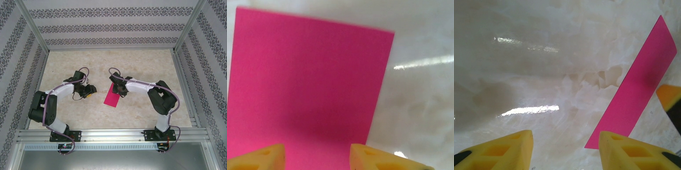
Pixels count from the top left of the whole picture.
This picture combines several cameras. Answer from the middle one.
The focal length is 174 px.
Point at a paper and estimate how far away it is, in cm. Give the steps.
Location: (308, 89)
Edges: (228, 93), (372, 116)
Apparent size = sqrt((372 - 228)^2 + (116 - 93)^2) = 146 px
Real size: about 9.4 cm
Distance from the camera = focal length * real size / apparent size = 174 * 9.4 / 146 = 11.2 cm
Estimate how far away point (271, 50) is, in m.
0.105
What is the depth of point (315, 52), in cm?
10.1
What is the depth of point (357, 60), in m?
0.097
